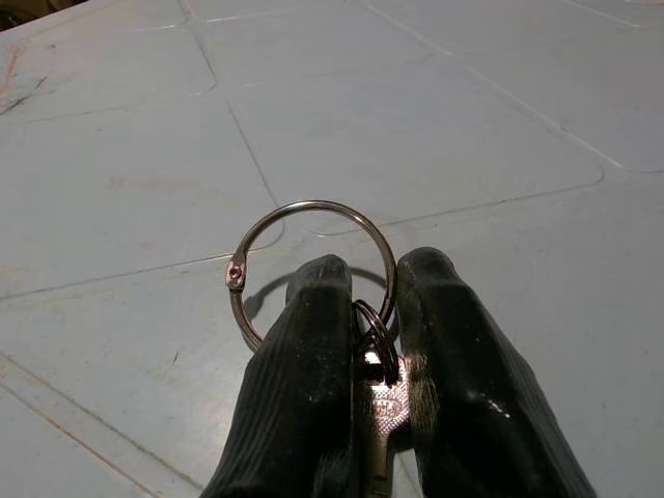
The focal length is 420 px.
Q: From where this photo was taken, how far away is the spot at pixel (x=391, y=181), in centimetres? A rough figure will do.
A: 14
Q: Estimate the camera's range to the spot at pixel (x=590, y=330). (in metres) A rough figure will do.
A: 0.10
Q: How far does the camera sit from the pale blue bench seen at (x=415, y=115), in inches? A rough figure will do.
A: 7
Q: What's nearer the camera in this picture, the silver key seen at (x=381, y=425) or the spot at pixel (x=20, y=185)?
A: silver key seen at (x=381, y=425)
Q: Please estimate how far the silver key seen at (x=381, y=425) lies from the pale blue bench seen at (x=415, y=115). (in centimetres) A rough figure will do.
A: 13
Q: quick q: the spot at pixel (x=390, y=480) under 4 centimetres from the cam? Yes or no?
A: no
